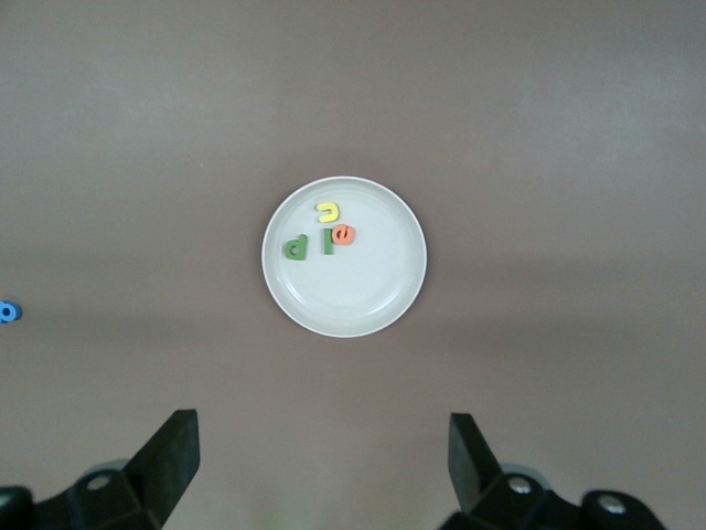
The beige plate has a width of 199 millimetres.
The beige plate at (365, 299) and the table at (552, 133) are 300 millimetres apart.
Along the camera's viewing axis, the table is 502 millimetres out.
